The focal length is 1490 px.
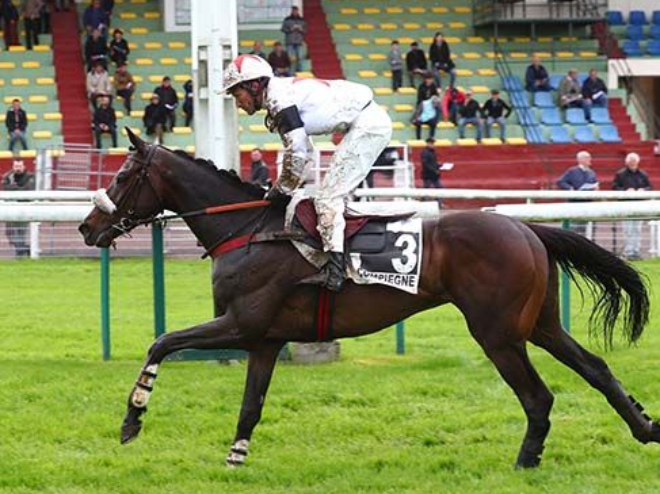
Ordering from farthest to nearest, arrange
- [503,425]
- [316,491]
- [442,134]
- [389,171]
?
[442,134] → [389,171] → [503,425] → [316,491]

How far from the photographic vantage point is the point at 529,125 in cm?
3158

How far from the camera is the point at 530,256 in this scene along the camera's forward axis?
7.70 m

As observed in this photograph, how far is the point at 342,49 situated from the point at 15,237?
1874 centimetres

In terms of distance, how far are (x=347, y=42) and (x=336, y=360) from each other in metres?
24.7

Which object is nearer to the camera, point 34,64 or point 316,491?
point 316,491

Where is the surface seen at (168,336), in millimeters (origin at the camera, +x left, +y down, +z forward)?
(831, 461, 7693)

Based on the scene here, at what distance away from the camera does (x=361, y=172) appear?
7.95 metres

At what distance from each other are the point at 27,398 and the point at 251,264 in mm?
2121

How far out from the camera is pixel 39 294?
52.1ft

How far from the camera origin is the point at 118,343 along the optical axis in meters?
11.9

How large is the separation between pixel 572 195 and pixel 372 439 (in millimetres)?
7513

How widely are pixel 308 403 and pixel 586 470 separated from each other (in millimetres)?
2108

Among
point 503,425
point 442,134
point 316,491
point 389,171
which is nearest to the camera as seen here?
point 316,491

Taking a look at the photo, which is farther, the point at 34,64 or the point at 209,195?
the point at 34,64

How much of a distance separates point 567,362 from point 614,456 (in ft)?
1.92

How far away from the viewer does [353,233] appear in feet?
25.8

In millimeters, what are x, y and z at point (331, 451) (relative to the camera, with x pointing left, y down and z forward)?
(-7, 1101, 8013)

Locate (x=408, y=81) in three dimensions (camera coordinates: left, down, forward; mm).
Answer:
(-1740, -3660, 33018)

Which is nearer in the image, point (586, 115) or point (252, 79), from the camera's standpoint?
point (252, 79)

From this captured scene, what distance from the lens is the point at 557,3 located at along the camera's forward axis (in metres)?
35.8

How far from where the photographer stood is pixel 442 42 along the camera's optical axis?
3302cm

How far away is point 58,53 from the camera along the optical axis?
33.7m
